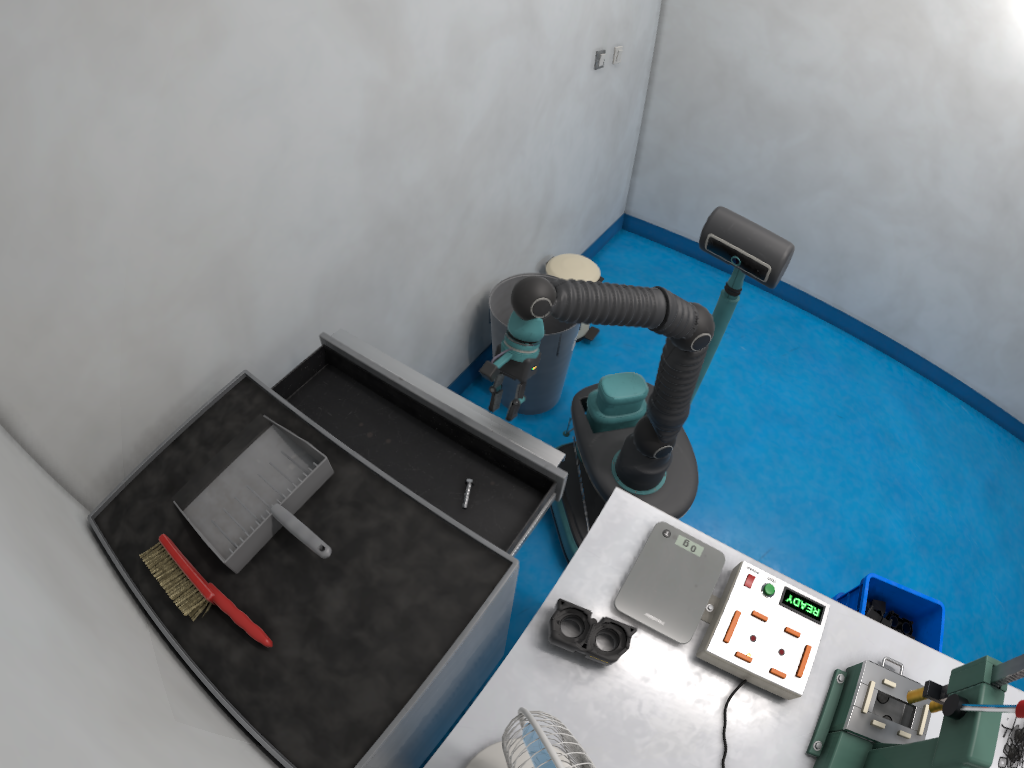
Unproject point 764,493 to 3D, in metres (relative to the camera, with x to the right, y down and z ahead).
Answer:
(1.066, 0.462, 1.887)

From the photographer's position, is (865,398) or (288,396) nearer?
(288,396)

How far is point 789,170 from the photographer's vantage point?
2260 millimetres

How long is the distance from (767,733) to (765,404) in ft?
5.87

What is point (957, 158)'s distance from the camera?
1.60 m

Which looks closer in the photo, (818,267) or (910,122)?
(910,122)

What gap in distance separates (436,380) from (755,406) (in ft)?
4.89

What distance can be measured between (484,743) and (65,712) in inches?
26.32

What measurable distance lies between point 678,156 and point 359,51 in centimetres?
223.9

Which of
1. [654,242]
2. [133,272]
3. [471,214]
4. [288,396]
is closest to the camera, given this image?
[133,272]

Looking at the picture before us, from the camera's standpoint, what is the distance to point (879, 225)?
2.11m

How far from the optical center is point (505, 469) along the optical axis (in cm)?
94.8

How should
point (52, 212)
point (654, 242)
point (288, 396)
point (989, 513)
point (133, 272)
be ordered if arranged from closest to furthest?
point (52, 212), point (133, 272), point (288, 396), point (989, 513), point (654, 242)

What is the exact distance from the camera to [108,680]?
32.1 centimetres

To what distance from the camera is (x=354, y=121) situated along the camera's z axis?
0.99 m

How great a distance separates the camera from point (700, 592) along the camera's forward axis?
867mm

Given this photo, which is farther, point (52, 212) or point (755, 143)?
point (755, 143)

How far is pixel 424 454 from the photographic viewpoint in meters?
0.97

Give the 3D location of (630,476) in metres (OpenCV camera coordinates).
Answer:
(0.341, 0.266, 1.392)

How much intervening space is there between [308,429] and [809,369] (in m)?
2.51

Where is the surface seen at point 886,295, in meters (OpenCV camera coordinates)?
(2.192, -0.518, 2.316)

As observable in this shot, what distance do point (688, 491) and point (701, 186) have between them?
2.01 metres

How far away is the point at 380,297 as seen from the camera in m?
1.40
